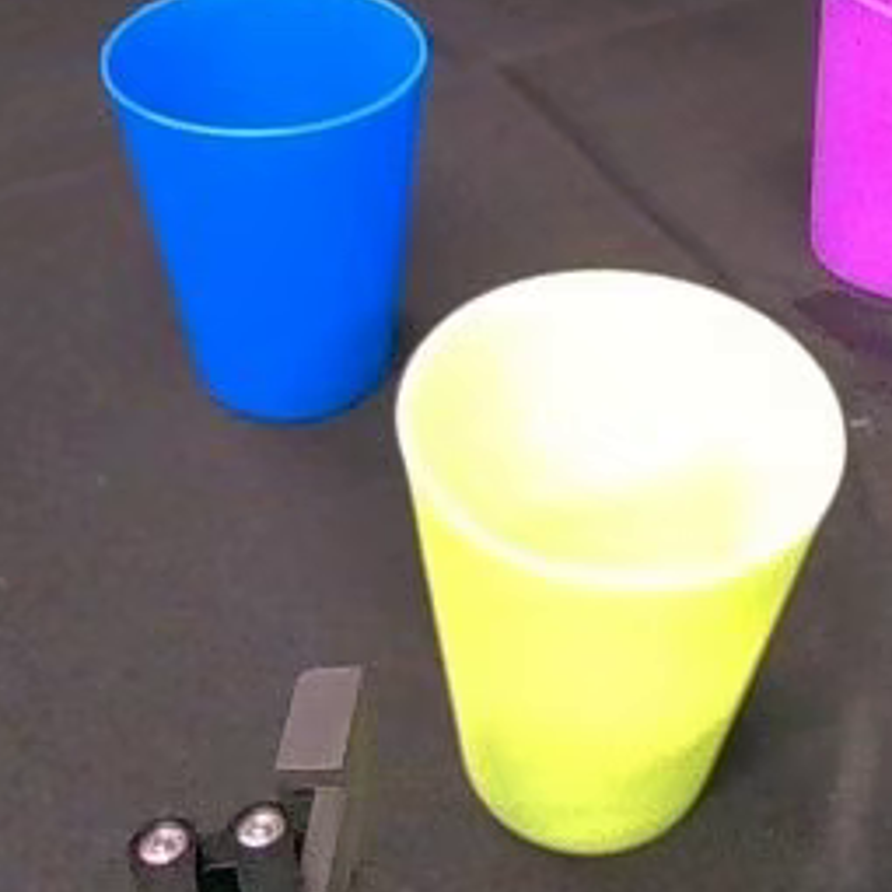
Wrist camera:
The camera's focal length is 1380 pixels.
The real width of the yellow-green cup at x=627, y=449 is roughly 5.6 cm.
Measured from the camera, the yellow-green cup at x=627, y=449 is 22.8 cm away.
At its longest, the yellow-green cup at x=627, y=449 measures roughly 9.0 cm.
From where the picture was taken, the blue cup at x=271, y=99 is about 31.0 cm away.
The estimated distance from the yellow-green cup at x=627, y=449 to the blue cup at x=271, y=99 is 13.1 cm.
